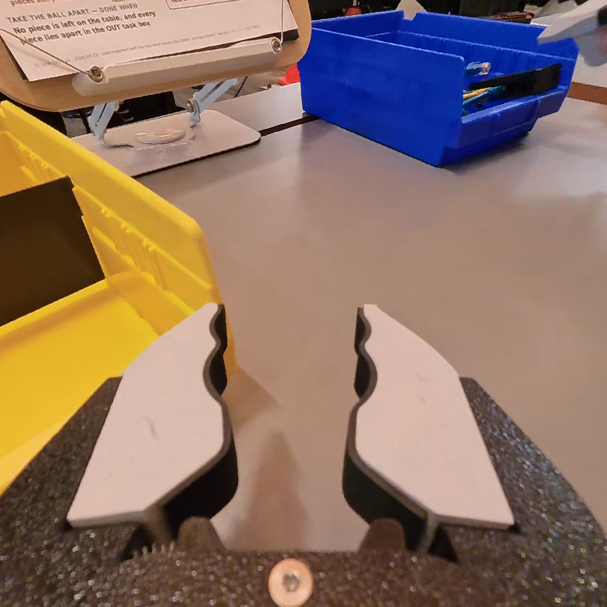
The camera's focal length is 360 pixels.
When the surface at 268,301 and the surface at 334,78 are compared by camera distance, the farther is the surface at 334,78.
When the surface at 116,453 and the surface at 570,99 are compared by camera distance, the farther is the surface at 570,99.
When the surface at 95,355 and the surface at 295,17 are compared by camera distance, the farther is the surface at 295,17.
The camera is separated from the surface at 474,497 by 62 millimeters.
